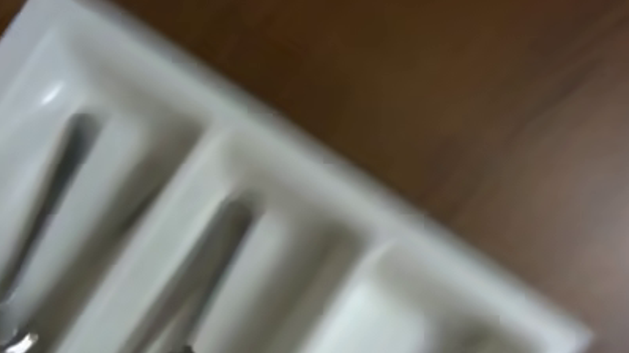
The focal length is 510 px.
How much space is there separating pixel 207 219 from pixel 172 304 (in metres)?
0.05

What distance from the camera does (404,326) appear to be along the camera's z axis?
11.66 inches

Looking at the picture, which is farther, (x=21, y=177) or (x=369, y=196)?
(x=21, y=177)

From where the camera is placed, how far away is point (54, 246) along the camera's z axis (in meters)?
0.30

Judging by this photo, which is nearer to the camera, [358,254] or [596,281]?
[358,254]

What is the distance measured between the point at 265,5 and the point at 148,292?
185mm

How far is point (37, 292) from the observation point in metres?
0.30

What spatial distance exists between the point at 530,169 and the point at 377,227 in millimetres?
111

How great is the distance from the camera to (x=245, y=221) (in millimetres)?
302

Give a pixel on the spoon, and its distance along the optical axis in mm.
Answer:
(49, 202), 302 mm

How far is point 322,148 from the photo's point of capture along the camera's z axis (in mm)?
306

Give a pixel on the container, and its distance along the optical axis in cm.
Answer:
(292, 164), 26.0 cm

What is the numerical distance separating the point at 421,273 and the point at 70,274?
204mm

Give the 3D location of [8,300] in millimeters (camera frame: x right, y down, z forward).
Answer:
(-179, 73, 297)

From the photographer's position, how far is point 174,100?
0.27 meters

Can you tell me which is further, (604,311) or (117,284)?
(604,311)

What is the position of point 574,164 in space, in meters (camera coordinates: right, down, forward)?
(0.155, -0.007, 0.303)

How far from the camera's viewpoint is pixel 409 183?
11.95 inches

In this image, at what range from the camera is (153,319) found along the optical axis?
29.8 centimetres
